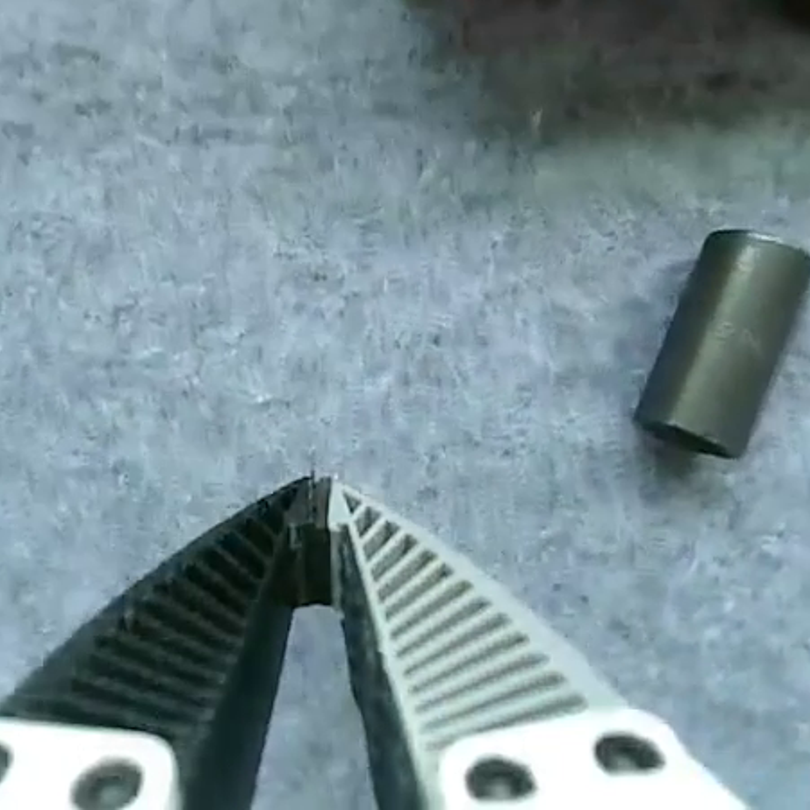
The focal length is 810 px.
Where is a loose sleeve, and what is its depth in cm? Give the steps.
Position in the image: (722, 345)
Edges: (683, 444), (768, 236)
Size in the image = sqrt((768 - 683)**2 + (444 - 236)**2) = 225 px
Actual size ~ 3.3 cm
Depth = focal length * actual size / size in the image = 810 * 3.3 / 225 = 11.9 cm
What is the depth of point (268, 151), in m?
0.14
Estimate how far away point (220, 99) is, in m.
0.14
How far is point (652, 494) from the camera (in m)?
0.13
